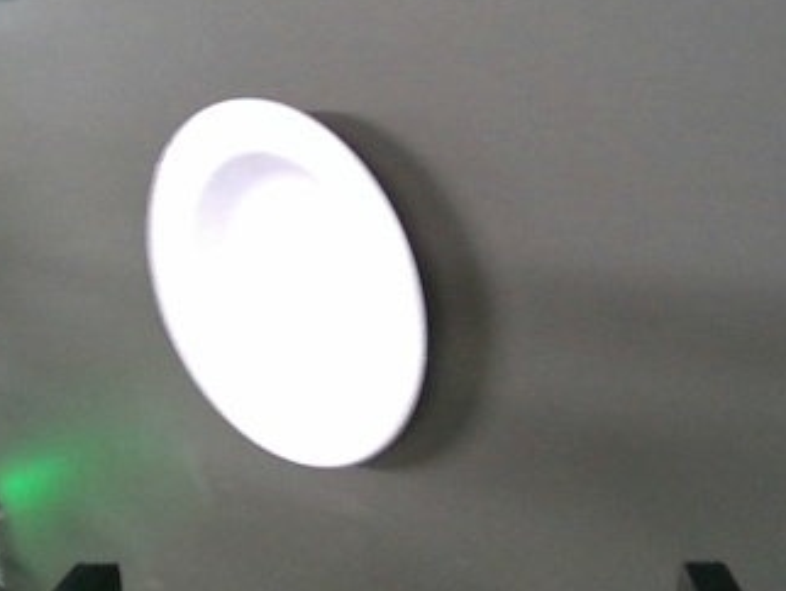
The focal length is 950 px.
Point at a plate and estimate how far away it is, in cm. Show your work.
Position in the image: (281, 264)
Opposite edges: (201, 113), (373, 456)
Span in the image = √((373 - 201)² + (456 - 113)²) = 384 px
Real span ≈ 21.9 cm
Depth = focal length · real span / span in the image = 950 · 21.9 / 384 = 54.2 cm
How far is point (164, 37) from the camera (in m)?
0.60
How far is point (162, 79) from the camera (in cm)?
61.1
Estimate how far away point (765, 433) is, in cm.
42.5
